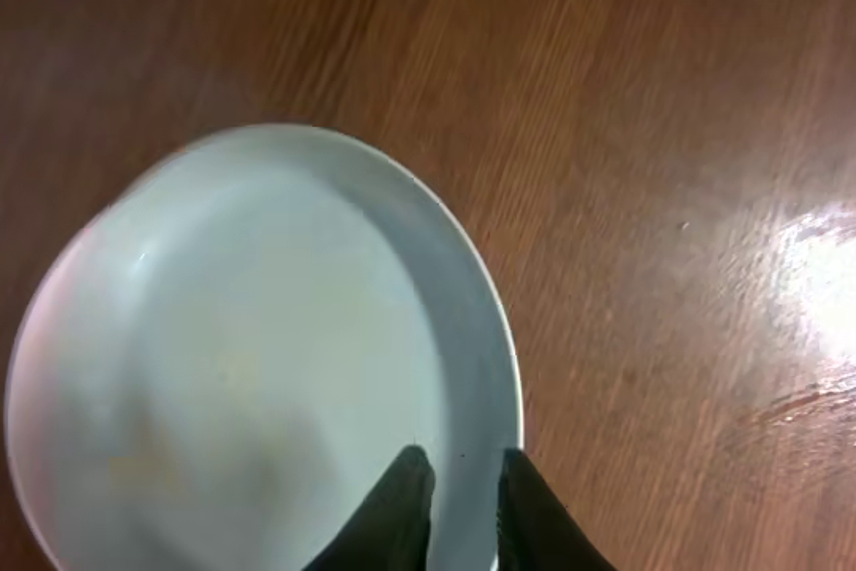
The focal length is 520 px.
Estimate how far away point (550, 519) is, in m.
0.066
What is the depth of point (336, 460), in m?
0.205
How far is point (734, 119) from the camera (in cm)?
21.7
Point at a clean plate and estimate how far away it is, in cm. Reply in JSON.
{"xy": [243, 365], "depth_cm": 21.6}
